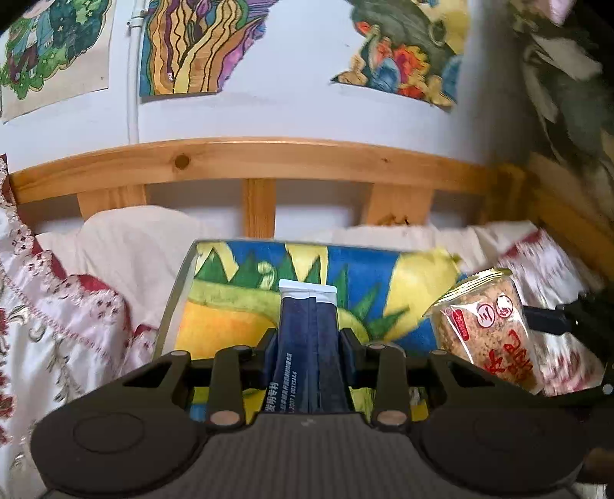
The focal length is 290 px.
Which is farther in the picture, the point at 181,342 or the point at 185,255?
the point at 185,255

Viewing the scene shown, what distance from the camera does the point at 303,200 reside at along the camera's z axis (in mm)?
440

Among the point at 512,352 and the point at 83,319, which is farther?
the point at 83,319

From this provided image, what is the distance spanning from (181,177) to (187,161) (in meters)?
0.024

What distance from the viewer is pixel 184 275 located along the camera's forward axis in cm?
32.5

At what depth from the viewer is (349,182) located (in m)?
0.430

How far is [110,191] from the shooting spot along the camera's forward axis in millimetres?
323

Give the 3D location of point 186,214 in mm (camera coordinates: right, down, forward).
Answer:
(-171, -73, 366)

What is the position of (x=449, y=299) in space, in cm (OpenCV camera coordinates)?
(9.4, 2.2, 17.4)

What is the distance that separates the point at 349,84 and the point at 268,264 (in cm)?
30.2

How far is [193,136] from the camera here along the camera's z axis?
371mm

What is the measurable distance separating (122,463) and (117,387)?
3.2 cm

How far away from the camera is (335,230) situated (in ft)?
1.503

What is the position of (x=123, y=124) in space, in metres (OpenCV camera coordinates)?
(-0.283, -0.217, 0.326)

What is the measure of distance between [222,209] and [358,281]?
0.221 meters

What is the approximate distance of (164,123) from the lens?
34.8 cm

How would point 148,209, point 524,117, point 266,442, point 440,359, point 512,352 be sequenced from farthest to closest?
point 524,117, point 148,209, point 512,352, point 440,359, point 266,442

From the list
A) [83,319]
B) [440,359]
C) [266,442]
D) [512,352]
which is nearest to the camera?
[266,442]

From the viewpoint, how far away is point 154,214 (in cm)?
33.9

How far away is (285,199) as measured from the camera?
427 millimetres

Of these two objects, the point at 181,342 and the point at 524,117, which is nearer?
the point at 181,342

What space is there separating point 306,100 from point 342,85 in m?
0.062

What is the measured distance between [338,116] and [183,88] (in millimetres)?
241
